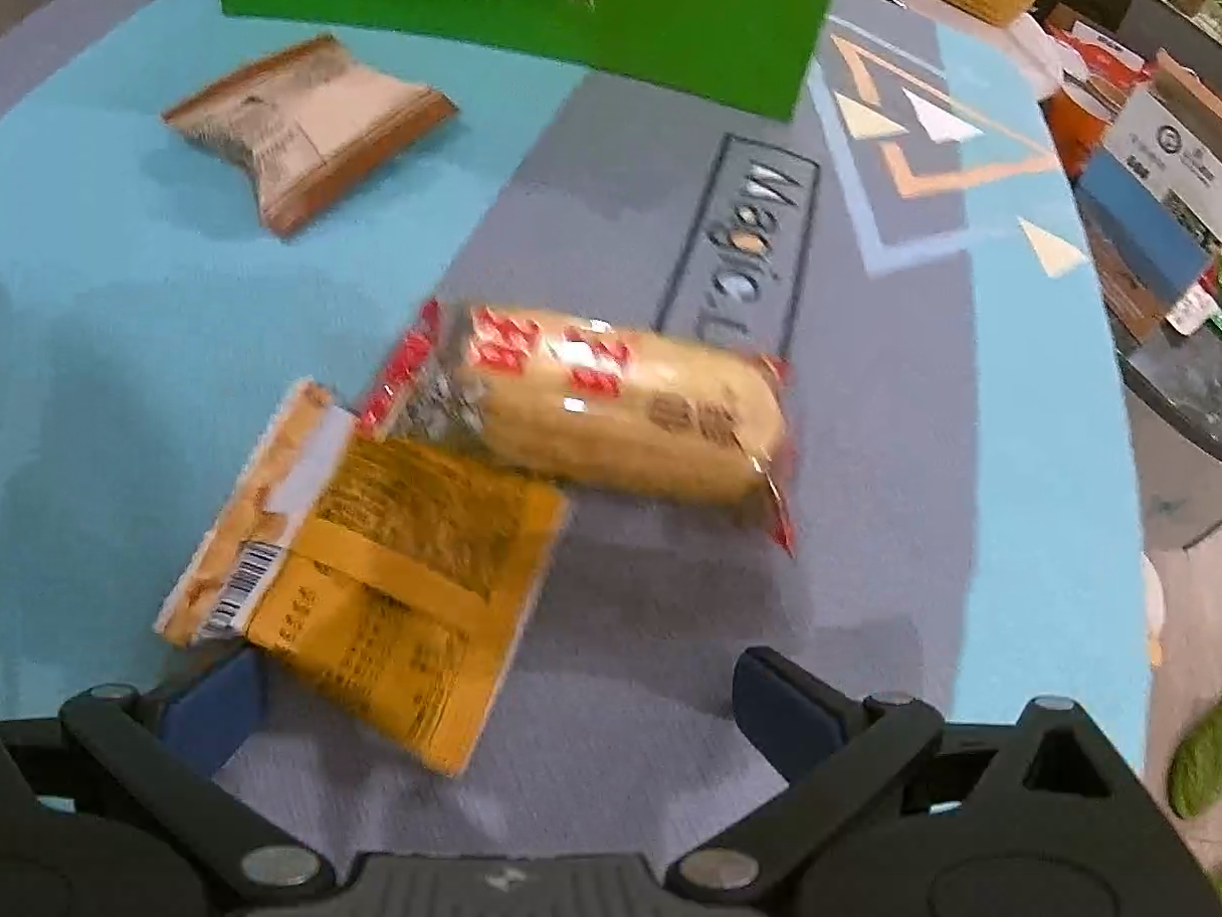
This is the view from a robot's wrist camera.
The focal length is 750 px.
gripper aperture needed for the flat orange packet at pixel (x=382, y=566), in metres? 0.067 metres
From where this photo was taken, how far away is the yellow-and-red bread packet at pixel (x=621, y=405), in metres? 0.155 metres
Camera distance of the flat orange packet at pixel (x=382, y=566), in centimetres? 14.6 centimetres
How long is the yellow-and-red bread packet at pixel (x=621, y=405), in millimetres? 83 millimetres
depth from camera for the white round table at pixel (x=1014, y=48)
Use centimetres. 57.6 centimetres
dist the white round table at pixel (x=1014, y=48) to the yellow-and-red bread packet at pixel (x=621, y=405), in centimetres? 82.0 centimetres
